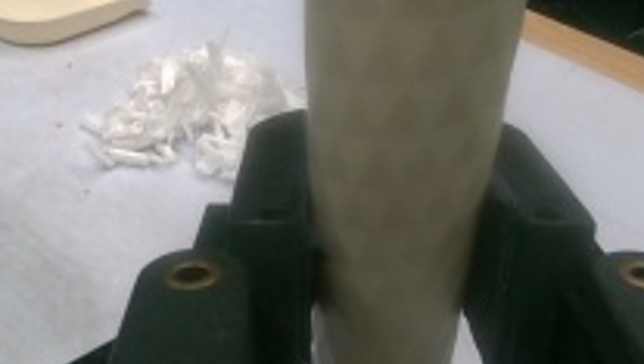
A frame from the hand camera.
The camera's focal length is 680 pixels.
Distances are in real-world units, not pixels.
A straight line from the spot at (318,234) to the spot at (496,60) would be 3cm long.
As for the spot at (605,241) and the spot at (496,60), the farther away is the spot at (605,241).
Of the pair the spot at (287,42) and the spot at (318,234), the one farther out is the spot at (287,42).
